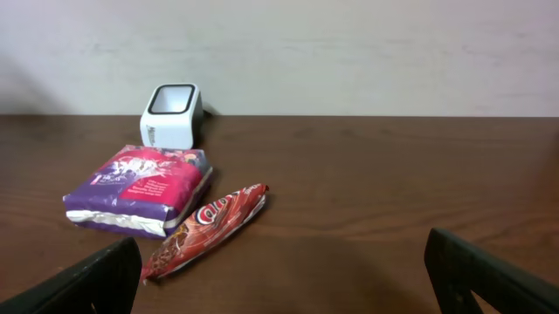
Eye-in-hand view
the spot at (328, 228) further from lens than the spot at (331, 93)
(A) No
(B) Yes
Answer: A
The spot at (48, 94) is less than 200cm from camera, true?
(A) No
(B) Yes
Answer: B
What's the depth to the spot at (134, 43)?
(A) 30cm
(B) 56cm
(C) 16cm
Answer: B
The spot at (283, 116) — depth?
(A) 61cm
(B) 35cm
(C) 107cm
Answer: A
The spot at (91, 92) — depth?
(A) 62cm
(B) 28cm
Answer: A
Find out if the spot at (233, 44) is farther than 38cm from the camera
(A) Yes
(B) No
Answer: A
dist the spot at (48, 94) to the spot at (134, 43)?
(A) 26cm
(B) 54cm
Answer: A
